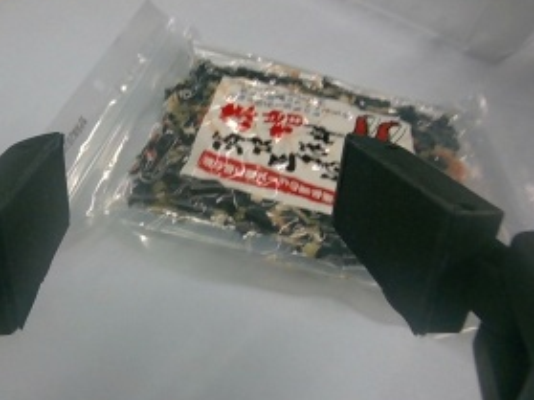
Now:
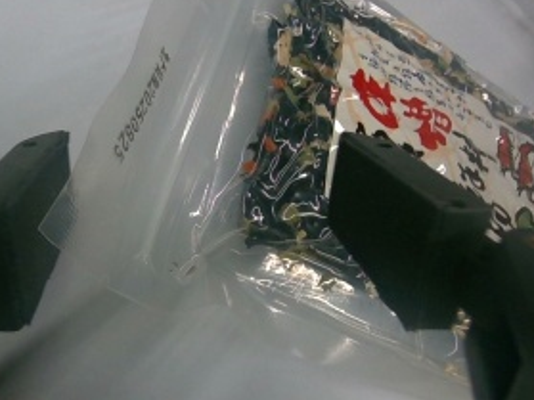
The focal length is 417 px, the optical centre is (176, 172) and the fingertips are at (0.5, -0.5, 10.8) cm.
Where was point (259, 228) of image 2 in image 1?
[138, 198]
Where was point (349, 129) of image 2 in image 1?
[207, 136]
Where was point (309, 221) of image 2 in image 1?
[169, 188]
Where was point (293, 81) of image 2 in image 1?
[173, 118]
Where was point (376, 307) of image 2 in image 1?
[215, 229]
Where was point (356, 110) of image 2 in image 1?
[217, 125]
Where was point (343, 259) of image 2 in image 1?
[193, 204]
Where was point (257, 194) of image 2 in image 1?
[138, 181]
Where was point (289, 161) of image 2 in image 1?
[161, 160]
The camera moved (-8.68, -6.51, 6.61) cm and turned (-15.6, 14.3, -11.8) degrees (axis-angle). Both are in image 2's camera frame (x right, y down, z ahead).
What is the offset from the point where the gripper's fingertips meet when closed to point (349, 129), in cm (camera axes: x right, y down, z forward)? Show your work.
In image 1: (207, 136)
Lens distortion: small
With the camera's turn undone = (207, 136) rotated by (15.6, -14.3, 11.8) degrees = (121, 12)
Disparity in x = 121 − 349 = -228 px
Pixels from centre = 121 − 176 = -55 px
Depth = (focal length × move right − pixels from centre × move ahead) ÷ disparity = (417 × (-8.68) − (-55) × 6.61) ÷ (-228) = (-3619.56 − (-363.55)) ÷ (-228) = -3256.01 ÷ (-228) = 14.3 cm
Right of the camera = (x − centre x) × depth ÷ focal length = (349 − 176) × 14.3 ÷ 417 = 5.9 cm
Down from the camera = (y − centre y) × depth ÷ focal length = (129 − 172) × 14.3 ÷ 417 = -1.5 cm
Offset = (right, down, depth) − fingertips = (5.9, -1.5, 14.3) − (0.5, -0.5, 10.8) = (5.4, -1.0, 3.5) cm
If I closed now, would that point be between the fingertips? no
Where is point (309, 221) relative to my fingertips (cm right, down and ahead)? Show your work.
In image 1: (169, 188)
Lens distortion: small
With the camera's turn undone = (169, 188) rotated by (15.6, -14.3, 11.8) degrees = (69, 58)
Disparity in x = 69 − 309 = -240 px
Pixels from centre = 69 − 176 = -107 px
Depth = (focal length × move right − pixels from centre × move ahead) ÷ disparity = (417 × (-8.68) − (-107) × 6.61) ÷ (-240) = (-3619.56 − (-707.27)) ÷ (-240) = -2912.29 ÷ (-240) = 12.1 cm
Right of the camera = (x − centre x) × depth ÷ focal length = (309 − 176) × 12.1 ÷ 417 = 3.9 cm
Down from the camera = (y − centre y) × depth ÷ focal length = (221 − 172) × 12.1 ÷ 417 = 1.4 cm
Offset = (right, down, depth) − fingertips = (3.9, 1.4, 12.1) − (0.5, -0.5, 10.8) = (3.4, 1.9, 1.3) cm
If I closed now, would that point be between the fingertips? no
